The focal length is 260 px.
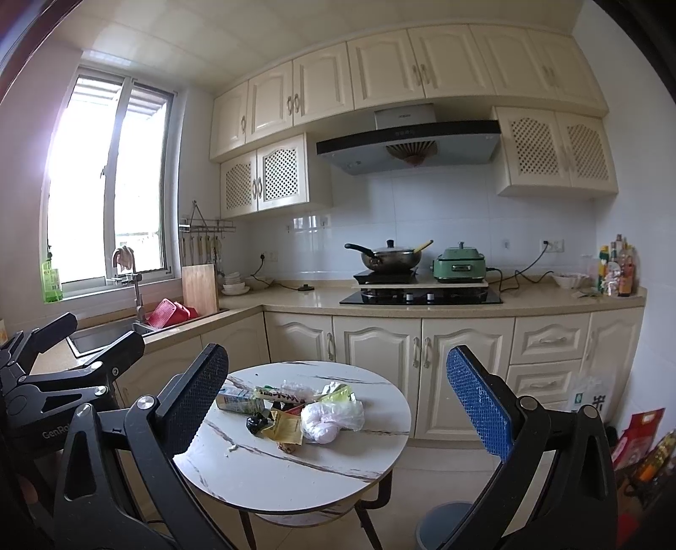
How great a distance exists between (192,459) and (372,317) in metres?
0.89

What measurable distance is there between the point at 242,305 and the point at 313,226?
31.16 inches

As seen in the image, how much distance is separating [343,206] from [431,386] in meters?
1.24

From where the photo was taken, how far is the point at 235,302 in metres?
1.39

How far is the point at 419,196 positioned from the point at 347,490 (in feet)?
5.08

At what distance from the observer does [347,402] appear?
481mm

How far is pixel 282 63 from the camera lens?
129.9 centimetres

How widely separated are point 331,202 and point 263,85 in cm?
97.1

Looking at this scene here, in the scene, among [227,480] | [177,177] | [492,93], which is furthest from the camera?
[177,177]

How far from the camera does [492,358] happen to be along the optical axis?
0.91 m

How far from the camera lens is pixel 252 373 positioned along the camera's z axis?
72.9 cm

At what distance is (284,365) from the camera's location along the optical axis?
0.79 metres

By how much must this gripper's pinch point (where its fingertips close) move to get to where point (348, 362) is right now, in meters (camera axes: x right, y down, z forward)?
(0.062, 0.392, 1.048)

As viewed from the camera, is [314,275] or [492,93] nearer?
[492,93]

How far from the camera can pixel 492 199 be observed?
52.65 inches

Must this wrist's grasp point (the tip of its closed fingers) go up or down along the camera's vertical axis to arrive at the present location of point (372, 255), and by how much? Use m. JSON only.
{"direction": "up", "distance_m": 0.111}

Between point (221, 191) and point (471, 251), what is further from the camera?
point (221, 191)

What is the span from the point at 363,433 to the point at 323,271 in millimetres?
1430

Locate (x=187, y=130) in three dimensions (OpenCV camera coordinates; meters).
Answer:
(-1.018, -0.976, 1.396)

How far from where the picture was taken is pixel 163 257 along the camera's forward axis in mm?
1399

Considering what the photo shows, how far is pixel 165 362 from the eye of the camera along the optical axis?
771 mm

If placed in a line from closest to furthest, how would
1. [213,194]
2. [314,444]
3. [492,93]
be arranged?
[314,444] < [492,93] < [213,194]

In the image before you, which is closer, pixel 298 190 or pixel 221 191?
pixel 298 190

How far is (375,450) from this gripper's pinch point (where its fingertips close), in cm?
38.8

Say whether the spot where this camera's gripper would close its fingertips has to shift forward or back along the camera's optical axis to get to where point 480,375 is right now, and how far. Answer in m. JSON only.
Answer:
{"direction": "back", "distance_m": 0.043}

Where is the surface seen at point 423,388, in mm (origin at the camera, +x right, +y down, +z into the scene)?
(403, 529, 1044)

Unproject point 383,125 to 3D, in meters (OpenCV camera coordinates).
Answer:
(0.248, -0.748, 1.167)
